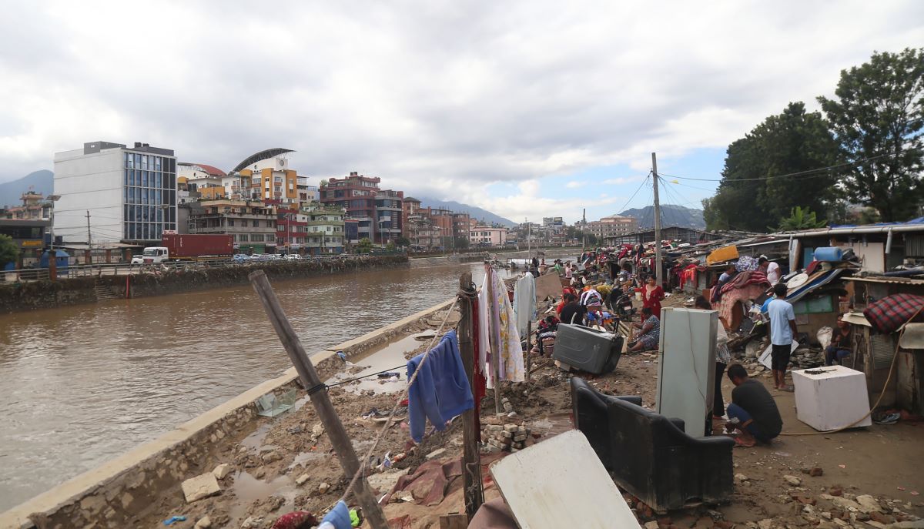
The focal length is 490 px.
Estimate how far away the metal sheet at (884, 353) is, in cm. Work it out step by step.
Opposite edges: (882, 334), (882, 368)
Physical size ≈ 39.5 cm
Size in the image = 368 - 334 = 34 px
Depth = focal length × physical size / size in the image = 490 × 39.5 / 34 = 569.3 cm
